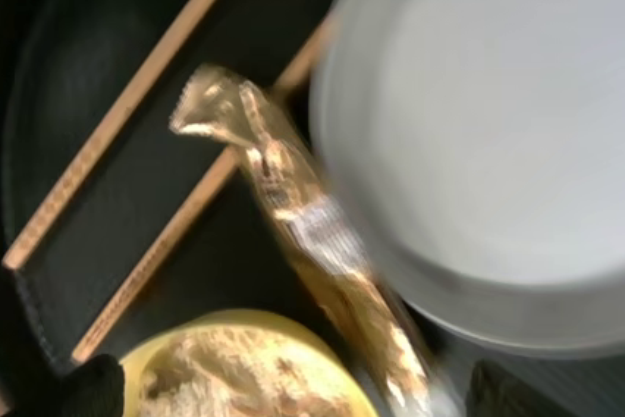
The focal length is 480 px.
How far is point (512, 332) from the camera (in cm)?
19.6
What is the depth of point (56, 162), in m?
0.21
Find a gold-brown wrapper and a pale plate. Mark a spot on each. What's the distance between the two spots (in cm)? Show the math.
Gold-brown wrapper: pixel (297, 223), depth: about 18.0 cm
Pale plate: pixel (547, 135), depth: about 19.5 cm
Offset in the image plane: about 10.9 cm
Depth offset = 19.5 - 18.0 = 1.5 cm
Distance = sqrt(offset in the image plane^2 + depth offset^2) = sqrt(10.9^2 + 1.5^2) = 11.0 cm
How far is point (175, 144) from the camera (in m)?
0.21
